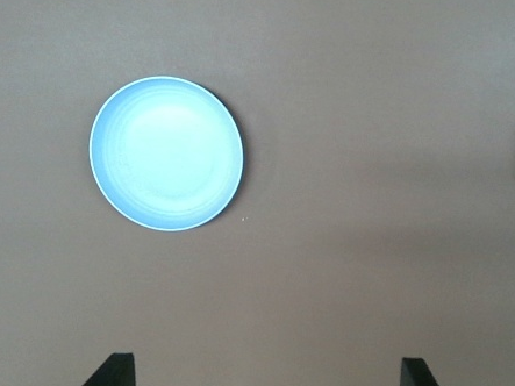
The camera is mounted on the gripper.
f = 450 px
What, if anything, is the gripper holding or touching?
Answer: Nothing.
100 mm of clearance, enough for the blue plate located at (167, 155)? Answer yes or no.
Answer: No
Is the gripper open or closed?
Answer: The gripper is open.
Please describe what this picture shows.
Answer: A round, light blue plate rests on a plain greyish-brown surface, with two dark gripper fingertips visible at the bottom edge of the view.
